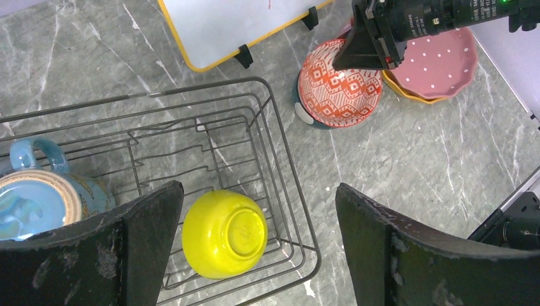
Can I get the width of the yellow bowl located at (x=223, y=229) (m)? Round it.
0.10 m
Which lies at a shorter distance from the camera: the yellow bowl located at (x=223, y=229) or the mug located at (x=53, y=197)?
The mug
